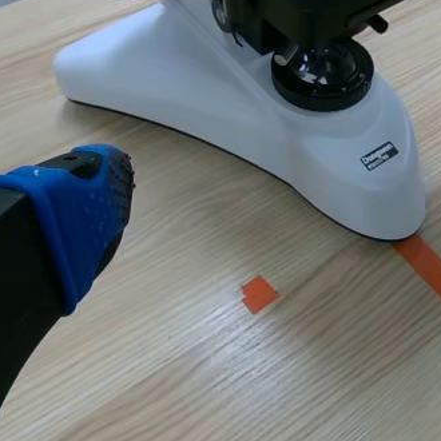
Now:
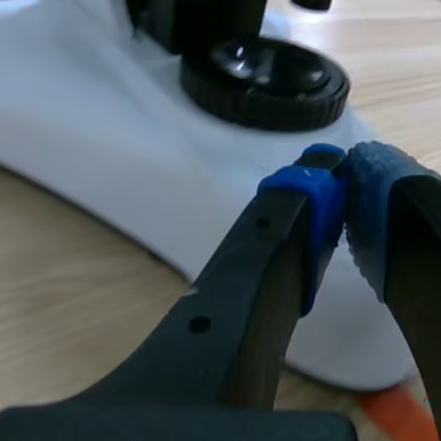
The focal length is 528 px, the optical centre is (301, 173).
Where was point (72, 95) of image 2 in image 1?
[210, 90]
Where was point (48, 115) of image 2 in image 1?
[199, 104]
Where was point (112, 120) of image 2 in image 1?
[238, 107]
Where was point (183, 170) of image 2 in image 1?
[284, 137]
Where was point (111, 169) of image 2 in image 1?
[242, 134]
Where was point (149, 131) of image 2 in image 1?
[260, 114]
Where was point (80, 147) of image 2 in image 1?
[222, 122]
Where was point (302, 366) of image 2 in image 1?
[359, 231]
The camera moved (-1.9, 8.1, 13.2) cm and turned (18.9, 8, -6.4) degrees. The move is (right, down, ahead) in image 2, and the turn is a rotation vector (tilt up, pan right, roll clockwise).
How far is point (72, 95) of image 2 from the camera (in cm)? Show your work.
Match in image 1: (210, 90)
Lens distortion: small
Corrected for the turn = (210, 90) rotated by (-18.9, -8, 6.4) degrees = (132, 252)
Parallax in y = 252 - 95 = 157 px
Pixels from centre = 252 - 173 = 79 px
Depth = (focal length * move down - pixels from centre * move ahead) / parallax = (528 * 8.1 - 79 * 13.2) / 157 = (4276.8 - 1042.8) / 157 = 3234 / 157 = 20.6 cm
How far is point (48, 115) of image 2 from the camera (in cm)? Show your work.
Match in image 1: (199, 104)
Lens distortion: small
Corrected for the turn = (199, 104) rotated by (-18.9, -8, 6.4) degrees = (117, 265)
Parallax in y = 265 - 115 = 150 px
Pixels from centre = 265 - 173 = 92 px
Depth = (focal length * move down - pixels from centre * move ahead) / parallax = (528 * 8.1 - 92 * 13.2) / 150 = (4276.8 - 1214.4) / 150 = 3062.4 / 150 = 20.4 cm
